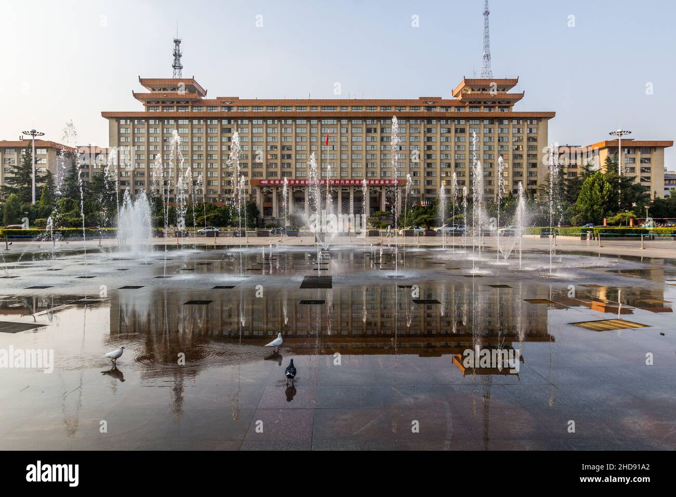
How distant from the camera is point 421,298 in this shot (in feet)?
34.4

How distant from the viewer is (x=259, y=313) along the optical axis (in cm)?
882

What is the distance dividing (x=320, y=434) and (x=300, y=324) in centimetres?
412

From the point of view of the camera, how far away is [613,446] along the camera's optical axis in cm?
363

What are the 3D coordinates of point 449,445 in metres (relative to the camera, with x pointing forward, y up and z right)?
(3.62, -1.56, 0.88)

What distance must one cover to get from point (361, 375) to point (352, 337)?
175cm

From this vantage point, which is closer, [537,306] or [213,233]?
[537,306]

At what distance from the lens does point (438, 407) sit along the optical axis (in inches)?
171

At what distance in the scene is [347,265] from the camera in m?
18.8

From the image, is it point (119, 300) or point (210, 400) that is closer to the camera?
point (210, 400)

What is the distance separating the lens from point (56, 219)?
51.7m

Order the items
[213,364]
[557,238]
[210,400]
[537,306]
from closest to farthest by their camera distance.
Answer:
[210,400], [213,364], [537,306], [557,238]

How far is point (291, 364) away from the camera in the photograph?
16.5 ft

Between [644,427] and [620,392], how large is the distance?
2.82 feet

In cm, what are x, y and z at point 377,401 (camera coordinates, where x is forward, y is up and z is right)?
(448, -150, 38)

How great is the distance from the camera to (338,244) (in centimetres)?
3691

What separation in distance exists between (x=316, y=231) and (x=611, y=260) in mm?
37105

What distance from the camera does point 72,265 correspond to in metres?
18.9

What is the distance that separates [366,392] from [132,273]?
1344 centimetres

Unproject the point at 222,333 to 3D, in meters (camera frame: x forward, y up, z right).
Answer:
(7.28, -1.35, -1.83)

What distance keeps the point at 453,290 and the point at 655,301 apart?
14.5 feet
